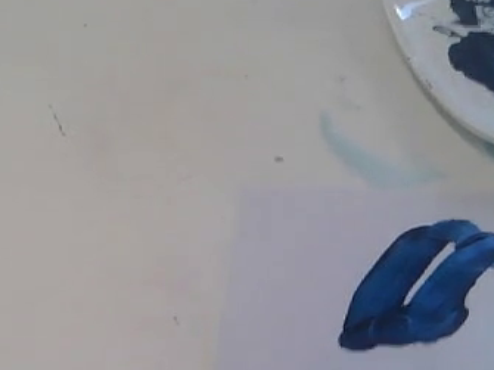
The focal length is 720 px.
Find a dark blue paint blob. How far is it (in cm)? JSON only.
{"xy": [381, 319], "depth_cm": 39.7}
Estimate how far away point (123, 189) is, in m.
0.494
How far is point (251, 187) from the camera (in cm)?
48.1
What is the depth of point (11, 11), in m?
0.667
